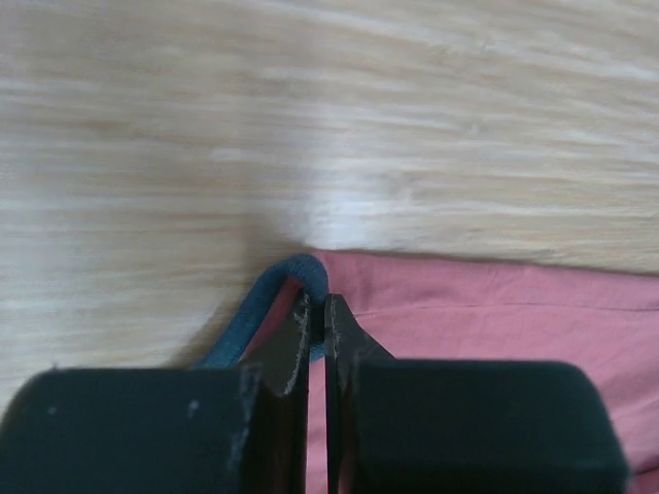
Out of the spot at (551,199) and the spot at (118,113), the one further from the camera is the spot at (551,199).
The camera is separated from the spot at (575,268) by 21 cm.
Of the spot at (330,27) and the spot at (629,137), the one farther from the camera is the spot at (629,137).
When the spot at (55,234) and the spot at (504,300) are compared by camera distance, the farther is the spot at (504,300).
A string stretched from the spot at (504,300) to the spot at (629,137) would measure 10 cm.
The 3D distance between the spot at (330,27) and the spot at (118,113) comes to 7 cm.
